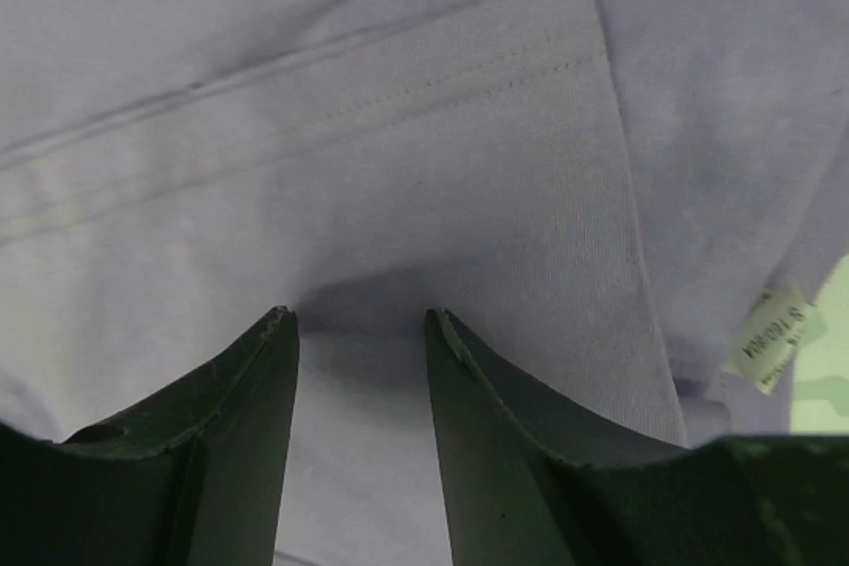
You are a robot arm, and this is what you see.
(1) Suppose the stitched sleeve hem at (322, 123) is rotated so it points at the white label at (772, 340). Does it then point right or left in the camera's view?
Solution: right
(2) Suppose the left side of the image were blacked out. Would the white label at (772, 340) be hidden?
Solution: no
